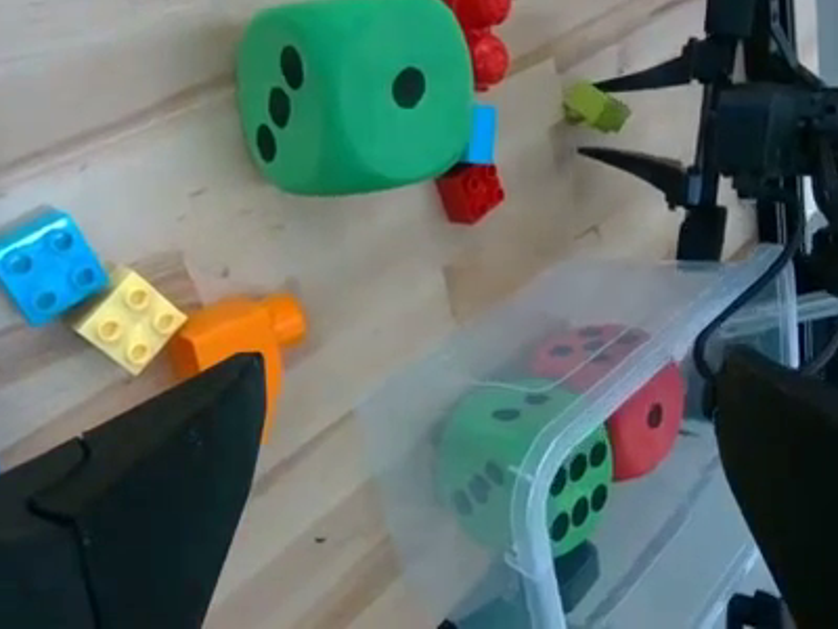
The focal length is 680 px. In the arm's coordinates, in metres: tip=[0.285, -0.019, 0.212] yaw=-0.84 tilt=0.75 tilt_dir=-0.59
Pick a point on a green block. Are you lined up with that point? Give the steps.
Green block: at (357, 76)
Going straight down, the gripper lands at: (82, 232)
Gap right in the image: about 0.084 m
Gap up in the image: about 0.061 m
Image right, in the arm's axes = (cos(yaw), sin(yaw)) = (cos(-0.84), sin(-0.84)) = (0.667, -0.745)
Image up, in the arm's axes = (-sin(yaw), cos(yaw)) = (0.745, 0.667)
Move = gap right * image right + gap up * image up = 0.084 * (0.667, -0.745) + 0.061 * (0.745, 0.667) = (0.101, -0.022) m
Target = tip + move = (0.285, -0.019) + (0.101, -0.022) = (0.386, -0.041) m
Length of the move = sqrt(0.101^2 + (-0.022)^2) = 0.103 m
Lined up (within 0.02 m)? 0.103 >= 0.02, so no
